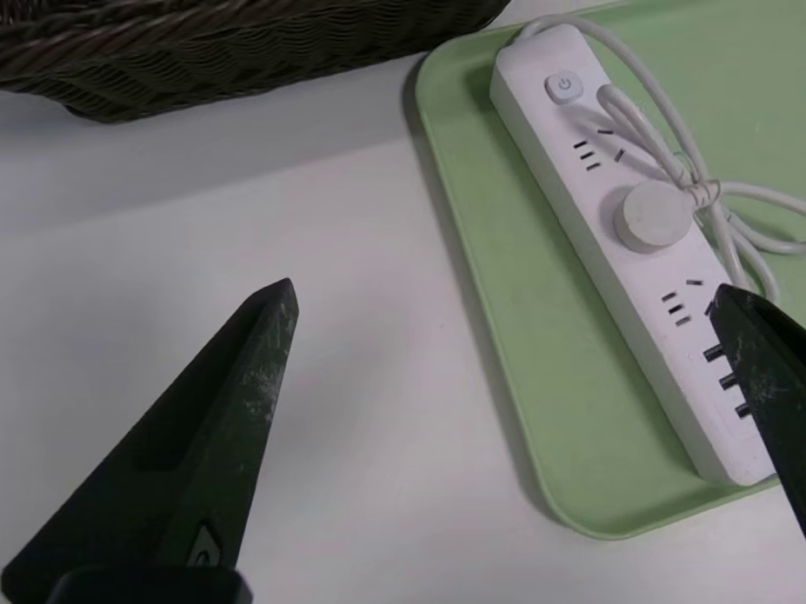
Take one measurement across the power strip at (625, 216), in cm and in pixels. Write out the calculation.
True size ≈ 23.4 cm
Edge pixels: (526, 38), (769, 474)
Apparent size = sqrt((769 - 526)^2 + (474 - 38)^2) = 499 px
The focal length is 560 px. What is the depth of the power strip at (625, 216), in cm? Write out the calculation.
Distance from the camera = focal length * true size / apparent size = 560 * 23.4 / 499 = 26.3 cm
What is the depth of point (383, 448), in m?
0.266
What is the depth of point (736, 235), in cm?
28.4
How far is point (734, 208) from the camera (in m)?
0.300
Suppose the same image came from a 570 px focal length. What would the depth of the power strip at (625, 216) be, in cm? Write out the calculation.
Distance from the camera = focal length * true size / apparent size = 570 * 23.4 / 499 = 26.7 cm
